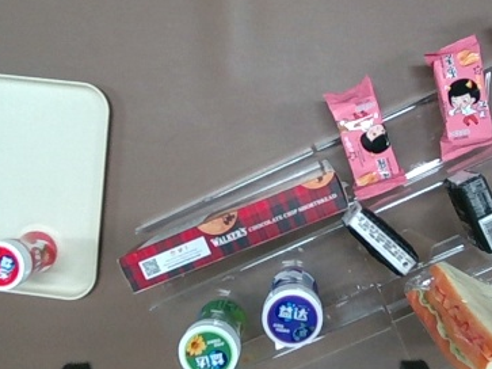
- Pushing the small black packet seen at (475, 205) from its left side in the image, would it travel toward the middle or the edge of the photo?
[A] the edge
[B] the middle
- A
- If you ran np.fliplr on the photo, which side would the small black packet seen at (475, 205) appear on, right or left?
[A] left
[B] right
- A
